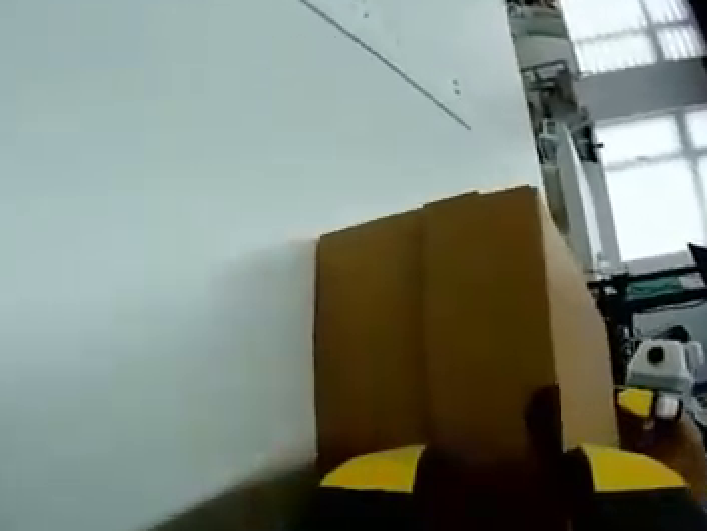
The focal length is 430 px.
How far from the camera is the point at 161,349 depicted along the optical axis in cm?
12.9

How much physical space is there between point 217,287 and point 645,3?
19.676ft

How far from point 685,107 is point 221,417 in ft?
18.031

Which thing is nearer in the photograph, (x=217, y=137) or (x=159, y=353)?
(x=159, y=353)

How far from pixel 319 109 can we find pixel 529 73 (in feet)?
17.166

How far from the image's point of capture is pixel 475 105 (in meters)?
0.491

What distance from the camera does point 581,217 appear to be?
1849 mm

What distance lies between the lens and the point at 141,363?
4.79 inches

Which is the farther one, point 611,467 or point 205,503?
point 205,503

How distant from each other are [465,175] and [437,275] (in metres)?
0.313

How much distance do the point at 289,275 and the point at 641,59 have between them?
5.557m

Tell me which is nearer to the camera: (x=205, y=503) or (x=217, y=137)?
(x=205, y=503)

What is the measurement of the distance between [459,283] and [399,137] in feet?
0.661

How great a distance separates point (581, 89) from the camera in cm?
425.5

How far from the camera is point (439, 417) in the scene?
0.385ft

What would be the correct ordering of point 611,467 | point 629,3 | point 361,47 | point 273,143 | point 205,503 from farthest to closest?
1. point 629,3
2. point 361,47
3. point 273,143
4. point 205,503
5. point 611,467

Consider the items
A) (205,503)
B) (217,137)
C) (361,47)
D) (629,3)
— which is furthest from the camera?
(629,3)

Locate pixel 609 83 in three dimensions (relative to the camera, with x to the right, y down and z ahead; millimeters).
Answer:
(2935, -2277, 4061)

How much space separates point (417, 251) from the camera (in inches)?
5.37

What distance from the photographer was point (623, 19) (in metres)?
3.839

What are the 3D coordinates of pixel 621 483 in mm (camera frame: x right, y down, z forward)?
(57, 51, 72)

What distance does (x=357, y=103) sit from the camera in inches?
10.12

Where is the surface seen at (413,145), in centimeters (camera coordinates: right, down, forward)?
(4.4, -9.4, 31.9)
